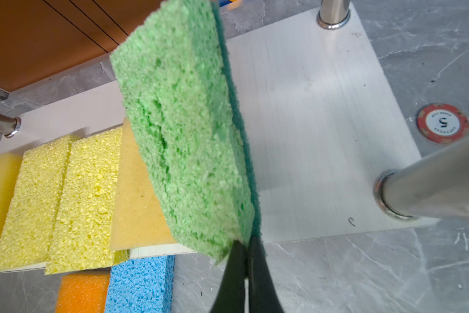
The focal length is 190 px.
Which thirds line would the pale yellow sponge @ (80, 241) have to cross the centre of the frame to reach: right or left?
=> Right
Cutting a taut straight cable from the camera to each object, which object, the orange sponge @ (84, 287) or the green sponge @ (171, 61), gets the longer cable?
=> The orange sponge
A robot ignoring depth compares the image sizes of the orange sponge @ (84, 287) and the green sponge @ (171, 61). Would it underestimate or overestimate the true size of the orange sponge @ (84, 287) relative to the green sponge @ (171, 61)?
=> Underestimate
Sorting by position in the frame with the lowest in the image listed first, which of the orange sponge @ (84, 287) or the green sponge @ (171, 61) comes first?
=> The orange sponge
